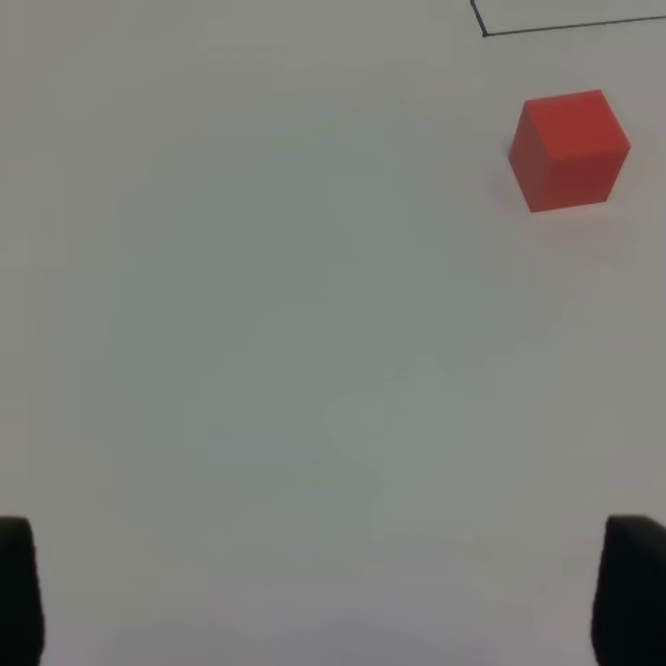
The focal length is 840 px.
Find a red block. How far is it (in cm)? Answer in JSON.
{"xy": [570, 146], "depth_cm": 39.2}
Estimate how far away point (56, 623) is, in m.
0.310
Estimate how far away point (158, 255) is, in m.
0.404
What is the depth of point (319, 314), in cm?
38.4
